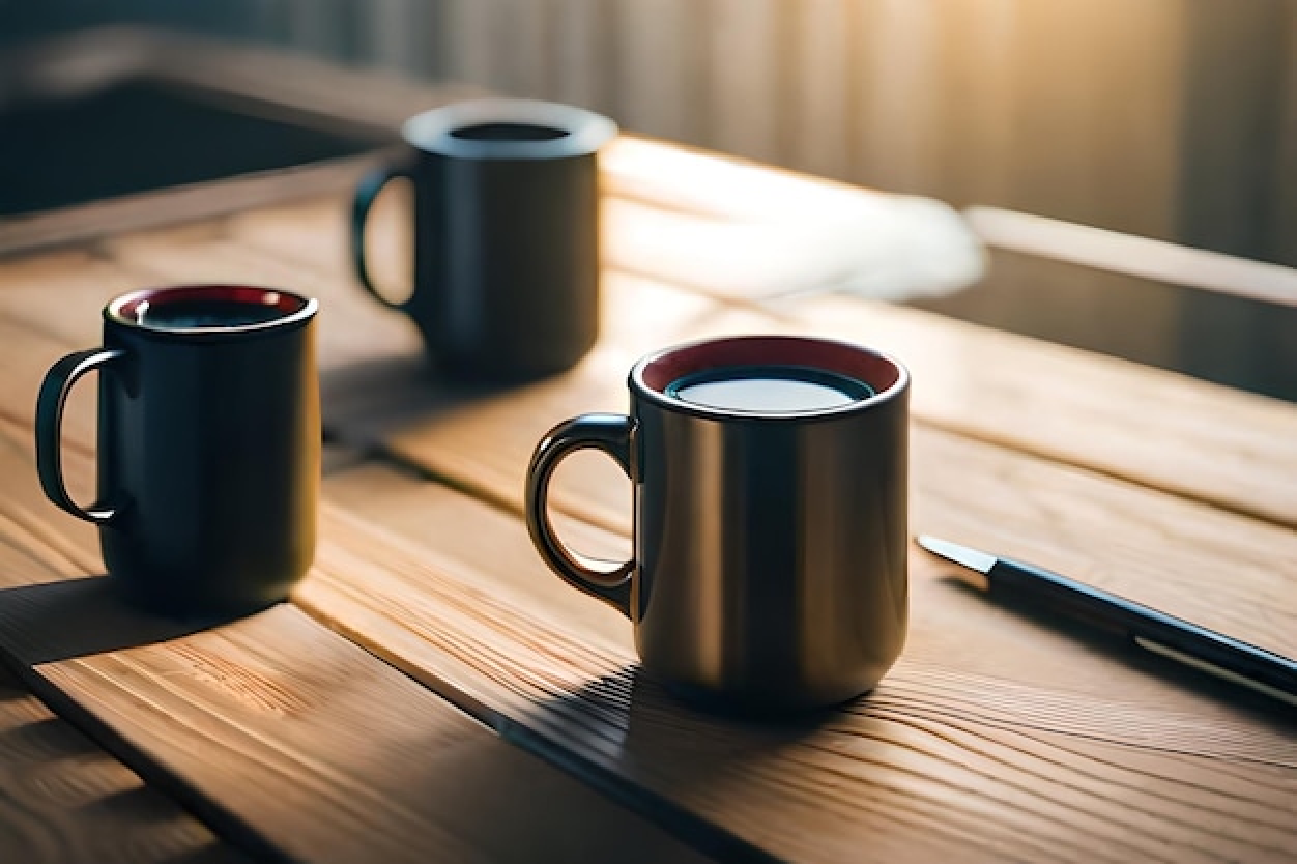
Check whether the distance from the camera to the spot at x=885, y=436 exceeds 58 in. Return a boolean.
false

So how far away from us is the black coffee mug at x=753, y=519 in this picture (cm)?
roughly 80.3 cm

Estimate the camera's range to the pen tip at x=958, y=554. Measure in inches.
roughly 36.5 in

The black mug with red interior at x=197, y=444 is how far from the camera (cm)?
roughly 87.9 cm

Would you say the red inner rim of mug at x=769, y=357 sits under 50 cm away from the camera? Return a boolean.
false

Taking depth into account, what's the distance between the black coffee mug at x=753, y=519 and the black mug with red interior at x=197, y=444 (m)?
roughly 0.190 m

